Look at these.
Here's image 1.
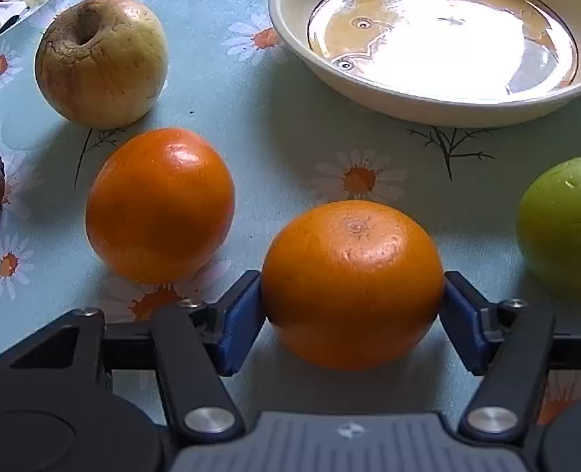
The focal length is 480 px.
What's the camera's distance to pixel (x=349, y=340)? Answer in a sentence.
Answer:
That's 0.122 m.
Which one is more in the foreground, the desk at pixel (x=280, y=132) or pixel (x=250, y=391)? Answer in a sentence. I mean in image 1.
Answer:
The nearer one is pixel (x=250, y=391).
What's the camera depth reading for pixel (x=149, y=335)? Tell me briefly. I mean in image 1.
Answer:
Approximately 0.094 m.
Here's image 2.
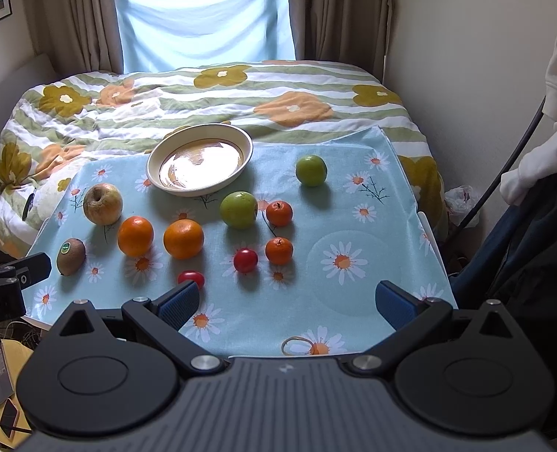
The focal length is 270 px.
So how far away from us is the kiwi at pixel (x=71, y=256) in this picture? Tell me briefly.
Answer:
0.341 m from the camera.
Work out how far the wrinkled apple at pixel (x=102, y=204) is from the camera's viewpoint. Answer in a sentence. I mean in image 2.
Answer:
The wrinkled apple at pixel (x=102, y=204) sits about 0.375 m away.
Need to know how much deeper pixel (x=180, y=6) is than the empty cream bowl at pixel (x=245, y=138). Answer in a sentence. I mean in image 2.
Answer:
The gap is 0.682 m.
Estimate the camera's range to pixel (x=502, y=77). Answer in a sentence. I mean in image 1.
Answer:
The camera is 0.224 m from pixel (x=502, y=77).
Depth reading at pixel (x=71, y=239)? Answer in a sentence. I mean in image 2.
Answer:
I'd say 0.358 m.
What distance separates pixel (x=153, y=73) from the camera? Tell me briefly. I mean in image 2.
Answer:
Roughly 1.207 m from the viewpoint.
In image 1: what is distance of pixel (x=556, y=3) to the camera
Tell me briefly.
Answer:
Estimated at 0.245 m.
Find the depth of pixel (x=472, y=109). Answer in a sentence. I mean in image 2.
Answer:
It's roughly 0.726 m from the lens.
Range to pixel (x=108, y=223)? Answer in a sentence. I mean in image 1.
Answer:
The depth is 0.163 m.
